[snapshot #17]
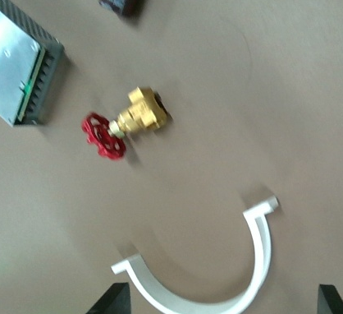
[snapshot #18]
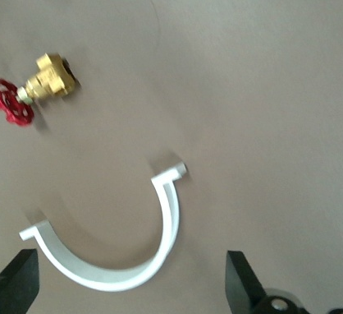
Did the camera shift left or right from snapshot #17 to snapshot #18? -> Right
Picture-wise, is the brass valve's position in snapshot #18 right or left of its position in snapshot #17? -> Left
